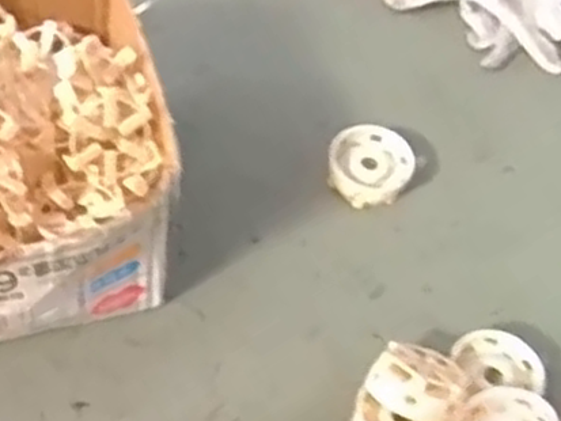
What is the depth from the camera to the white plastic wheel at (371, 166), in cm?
78.0
